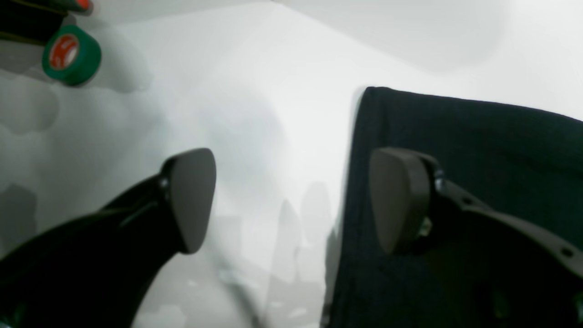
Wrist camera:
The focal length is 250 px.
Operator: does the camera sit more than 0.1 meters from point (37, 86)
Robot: Yep.
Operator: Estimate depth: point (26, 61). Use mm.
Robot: Roughly 286 millimeters.
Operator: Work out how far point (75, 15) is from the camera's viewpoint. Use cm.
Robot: 27.9 centimeters.
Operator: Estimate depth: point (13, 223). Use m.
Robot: Maybe 0.260 meters.
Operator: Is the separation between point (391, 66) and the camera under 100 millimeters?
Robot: Nope.
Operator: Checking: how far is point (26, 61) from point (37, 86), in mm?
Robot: Around 40 millimeters, point to point.
